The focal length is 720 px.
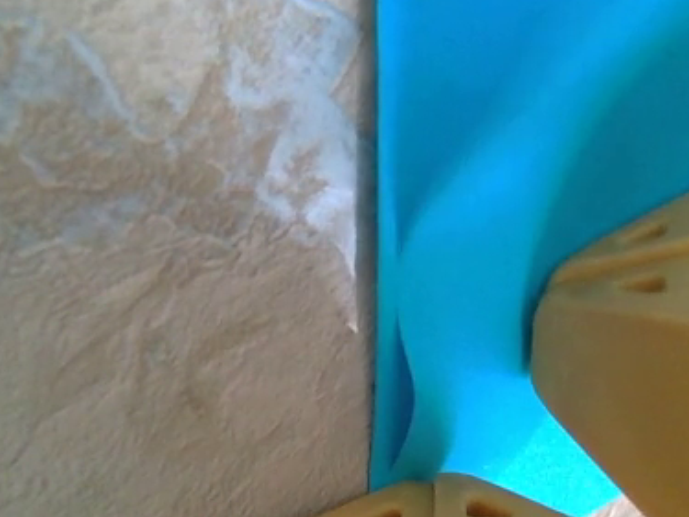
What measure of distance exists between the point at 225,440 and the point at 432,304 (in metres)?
0.026

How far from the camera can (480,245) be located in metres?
0.080

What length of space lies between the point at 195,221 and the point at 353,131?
17 mm

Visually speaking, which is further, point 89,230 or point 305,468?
point 305,468

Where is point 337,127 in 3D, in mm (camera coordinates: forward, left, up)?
(67, 1, 12)

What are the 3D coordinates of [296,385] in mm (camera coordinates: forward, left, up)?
(76, 5, -13)

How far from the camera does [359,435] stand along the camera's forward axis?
8.3 centimetres

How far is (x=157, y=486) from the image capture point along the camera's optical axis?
0.071m

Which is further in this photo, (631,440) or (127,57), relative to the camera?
(631,440)

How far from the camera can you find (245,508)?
0.078 meters

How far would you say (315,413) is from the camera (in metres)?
0.078

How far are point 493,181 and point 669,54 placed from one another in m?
0.029

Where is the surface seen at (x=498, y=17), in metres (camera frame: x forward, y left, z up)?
(0.070, -0.015, 0.024)

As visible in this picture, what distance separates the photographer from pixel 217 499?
76mm

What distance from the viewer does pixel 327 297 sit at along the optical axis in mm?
74

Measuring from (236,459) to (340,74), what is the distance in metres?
0.040

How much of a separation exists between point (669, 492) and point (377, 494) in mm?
33

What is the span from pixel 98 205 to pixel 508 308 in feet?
0.162

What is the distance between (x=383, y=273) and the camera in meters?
0.074

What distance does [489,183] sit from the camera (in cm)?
7.7

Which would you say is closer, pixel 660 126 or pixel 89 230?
pixel 89 230
